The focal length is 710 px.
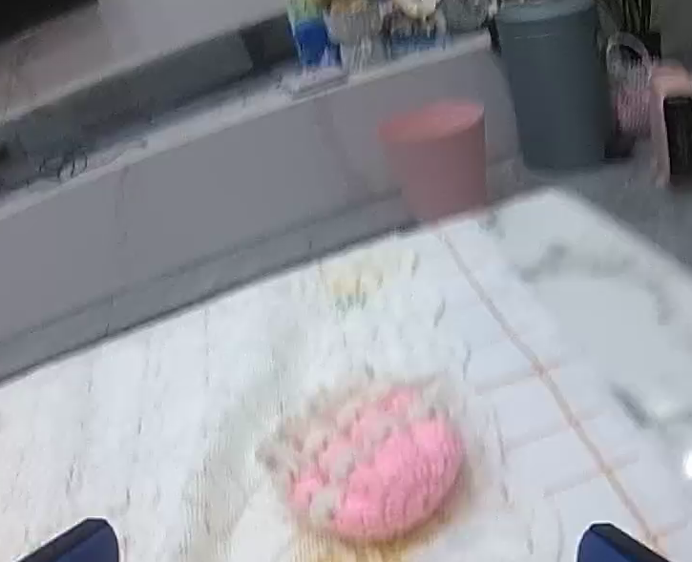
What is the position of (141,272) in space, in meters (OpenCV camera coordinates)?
(-0.494, -0.027, 1.690)

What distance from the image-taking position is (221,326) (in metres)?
0.530

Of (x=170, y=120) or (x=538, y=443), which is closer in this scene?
(x=538, y=443)

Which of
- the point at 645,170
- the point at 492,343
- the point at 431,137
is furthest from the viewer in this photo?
the point at 645,170

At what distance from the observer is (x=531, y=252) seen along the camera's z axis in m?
0.509

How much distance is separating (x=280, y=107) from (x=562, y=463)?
55.15 inches

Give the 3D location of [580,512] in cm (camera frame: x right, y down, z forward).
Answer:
(10.4, 10.1, 29.1)

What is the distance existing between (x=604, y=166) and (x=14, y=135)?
1.484 m

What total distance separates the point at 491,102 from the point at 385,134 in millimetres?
420

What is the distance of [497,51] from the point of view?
159.2cm

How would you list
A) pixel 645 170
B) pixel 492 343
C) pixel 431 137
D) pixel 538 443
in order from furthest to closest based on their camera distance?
pixel 645 170
pixel 431 137
pixel 492 343
pixel 538 443

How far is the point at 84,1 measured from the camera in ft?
5.050

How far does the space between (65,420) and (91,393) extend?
0.030 meters

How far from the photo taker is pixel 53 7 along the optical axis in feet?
5.009

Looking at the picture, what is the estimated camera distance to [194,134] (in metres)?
1.621

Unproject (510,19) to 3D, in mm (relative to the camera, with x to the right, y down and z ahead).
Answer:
(359, -588, 1492)

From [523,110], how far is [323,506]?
1.441 metres

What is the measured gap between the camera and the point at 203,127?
5.380 ft

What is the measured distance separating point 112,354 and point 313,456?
0.271 m

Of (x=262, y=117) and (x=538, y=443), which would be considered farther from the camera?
(x=262, y=117)

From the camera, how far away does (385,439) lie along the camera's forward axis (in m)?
0.321

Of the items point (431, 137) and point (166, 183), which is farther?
point (166, 183)

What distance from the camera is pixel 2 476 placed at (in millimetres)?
436
